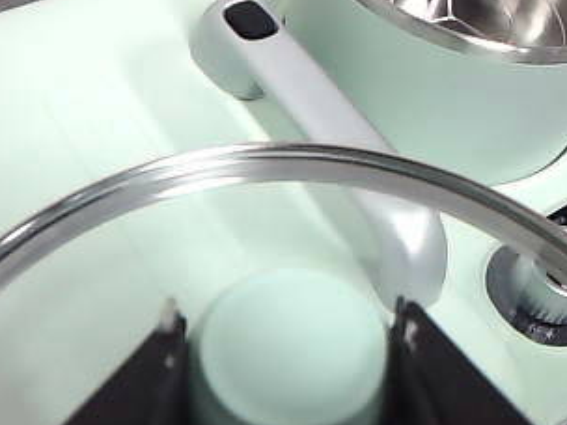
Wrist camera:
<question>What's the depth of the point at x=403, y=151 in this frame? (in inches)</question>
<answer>14.1</answer>
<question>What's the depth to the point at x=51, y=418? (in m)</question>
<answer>0.262</answer>
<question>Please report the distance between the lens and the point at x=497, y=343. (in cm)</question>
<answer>29.7</answer>
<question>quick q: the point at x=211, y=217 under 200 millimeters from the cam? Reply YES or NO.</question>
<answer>NO</answer>
